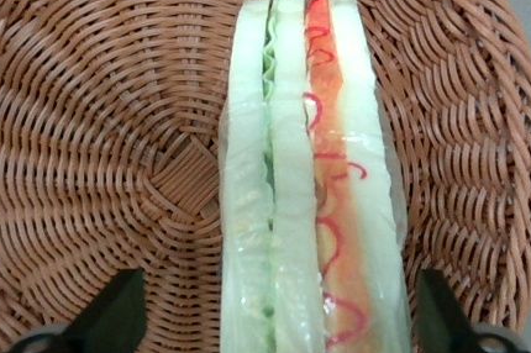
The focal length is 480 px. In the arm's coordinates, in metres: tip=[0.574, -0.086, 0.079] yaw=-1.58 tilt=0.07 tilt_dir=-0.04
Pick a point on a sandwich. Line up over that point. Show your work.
Sandwich: at (308, 217)
Where the gripper would land: (285, 279)
Error right in the picture ≈ 0.009 m
Error up in the picture ≈ 0.028 m
Picture right, in the arm's axes = (cos(yaw), sin(yaw)) = (cos(-1.58), sin(-1.58)) = (-0.009, -1.000)
Picture up, in the arm's axes = (-sin(yaw), cos(yaw)) = (1.000, -0.009)
Move = error right × picture right + error up × picture up = 0.009 × (-0.009, -1.000) + 0.028 × (1.000, -0.009) = (0.028, -0.009) m
Goal = tip + move = (0.574, -0.086) + (0.028, -0.009) = (0.602, -0.095) m
Distance to move = √(0.028² + (-0.009)²) = 0.029 m
Lined up to begin with (within 0.02 m)? 0.029 ≥ 0.02, so no
